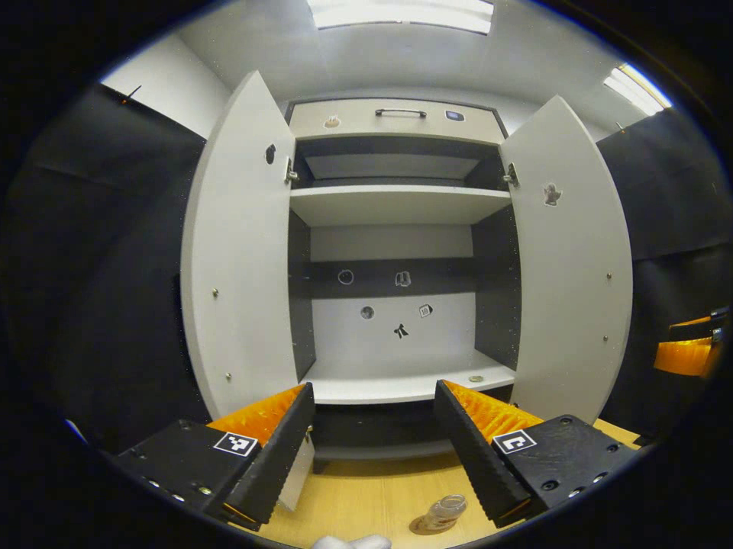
Of the cabinet @ (396, 120) and the point at (547, 362), which lies nearer to the camera?
=> The point at (547, 362).
Checking: how far is the point at (365, 269) from my camera right now? A rough figure will do.
=> Approx. 641 millimeters.
the depth at the point at (409, 207)? A rough figure will do.
=> Approx. 502 millimeters.
